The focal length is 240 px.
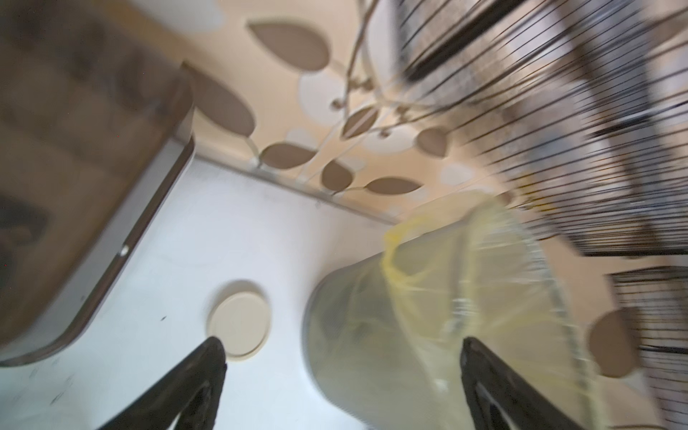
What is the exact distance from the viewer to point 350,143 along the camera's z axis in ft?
1.25

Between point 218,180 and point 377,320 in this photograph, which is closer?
point 377,320

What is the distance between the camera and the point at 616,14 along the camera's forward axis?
0.698 ft

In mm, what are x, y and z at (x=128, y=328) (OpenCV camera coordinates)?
(-235, 116, 262)

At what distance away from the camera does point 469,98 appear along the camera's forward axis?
0.990 ft

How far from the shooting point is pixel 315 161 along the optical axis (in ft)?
1.38

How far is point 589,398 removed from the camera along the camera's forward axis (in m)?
0.27

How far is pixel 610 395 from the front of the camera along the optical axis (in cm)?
49.2

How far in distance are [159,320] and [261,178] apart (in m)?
0.23

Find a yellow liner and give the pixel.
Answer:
[429, 267]

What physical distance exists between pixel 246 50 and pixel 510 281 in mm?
423

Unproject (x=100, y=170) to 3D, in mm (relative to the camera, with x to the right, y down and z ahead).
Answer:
(-133, -23, 131)

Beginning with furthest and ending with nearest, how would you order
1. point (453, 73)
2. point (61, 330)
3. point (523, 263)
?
point (523, 263) → point (453, 73) → point (61, 330)

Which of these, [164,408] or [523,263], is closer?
[164,408]

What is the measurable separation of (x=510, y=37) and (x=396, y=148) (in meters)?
0.18

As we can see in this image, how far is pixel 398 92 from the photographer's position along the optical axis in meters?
0.30

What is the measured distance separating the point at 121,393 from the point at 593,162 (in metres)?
0.71

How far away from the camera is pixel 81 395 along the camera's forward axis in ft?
0.76
